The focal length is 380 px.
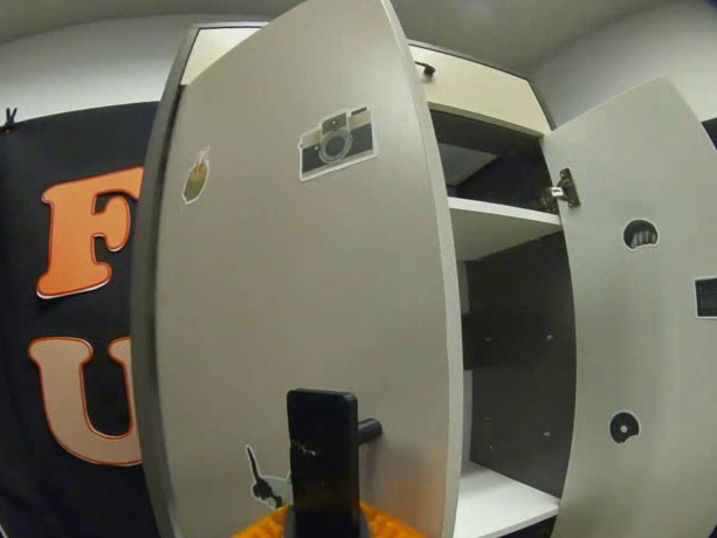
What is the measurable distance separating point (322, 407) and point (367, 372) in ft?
0.089

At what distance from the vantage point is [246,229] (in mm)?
169

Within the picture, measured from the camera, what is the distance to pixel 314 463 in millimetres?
107

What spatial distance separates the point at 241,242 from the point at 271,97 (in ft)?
0.309

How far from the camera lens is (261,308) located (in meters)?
0.158

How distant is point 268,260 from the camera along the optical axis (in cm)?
16.2

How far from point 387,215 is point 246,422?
11.7 centimetres

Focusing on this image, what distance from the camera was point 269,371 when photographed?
149 millimetres

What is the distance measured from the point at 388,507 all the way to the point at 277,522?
4.4 centimetres

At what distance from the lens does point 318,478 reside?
105 millimetres

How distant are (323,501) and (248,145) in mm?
185

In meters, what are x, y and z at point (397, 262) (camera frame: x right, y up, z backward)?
(0.014, 0.003, -0.135)

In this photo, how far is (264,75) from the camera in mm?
189

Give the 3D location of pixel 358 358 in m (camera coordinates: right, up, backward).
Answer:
(0.000, -0.038, -0.135)

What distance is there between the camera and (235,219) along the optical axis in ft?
0.568

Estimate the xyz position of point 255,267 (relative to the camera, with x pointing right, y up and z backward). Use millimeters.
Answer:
(-46, 2, -163)

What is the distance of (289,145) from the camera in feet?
0.552
